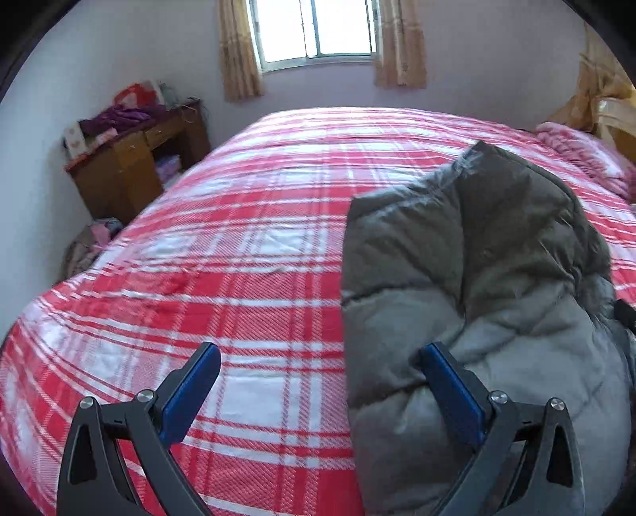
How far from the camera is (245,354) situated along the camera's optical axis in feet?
0.584

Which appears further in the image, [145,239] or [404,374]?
[145,239]

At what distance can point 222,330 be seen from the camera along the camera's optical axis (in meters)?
0.193

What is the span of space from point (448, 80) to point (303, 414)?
2.285 metres

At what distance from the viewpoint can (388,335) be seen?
11.9cm

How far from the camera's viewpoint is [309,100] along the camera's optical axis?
166.2 cm

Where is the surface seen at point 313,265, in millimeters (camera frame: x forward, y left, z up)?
(242, 7, 7)

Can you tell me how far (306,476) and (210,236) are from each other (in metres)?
0.280

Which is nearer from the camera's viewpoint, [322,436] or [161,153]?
[322,436]

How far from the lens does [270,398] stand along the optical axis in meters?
0.153

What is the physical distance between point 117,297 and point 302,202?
0.276m

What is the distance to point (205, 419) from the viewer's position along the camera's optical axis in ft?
0.459

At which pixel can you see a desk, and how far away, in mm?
[131,167], 1070 mm

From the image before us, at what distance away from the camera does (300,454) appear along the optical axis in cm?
12.4

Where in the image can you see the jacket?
[477, 286]

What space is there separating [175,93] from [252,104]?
0.829 meters

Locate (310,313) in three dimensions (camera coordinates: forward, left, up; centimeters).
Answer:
(20.3, 0.8, -3.4)

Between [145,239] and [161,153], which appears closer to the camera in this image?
[145,239]

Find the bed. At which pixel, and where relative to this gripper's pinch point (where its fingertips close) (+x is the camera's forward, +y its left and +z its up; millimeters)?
(239, 278), offset (104, 81, 29)

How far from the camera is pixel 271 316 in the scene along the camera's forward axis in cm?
20.4
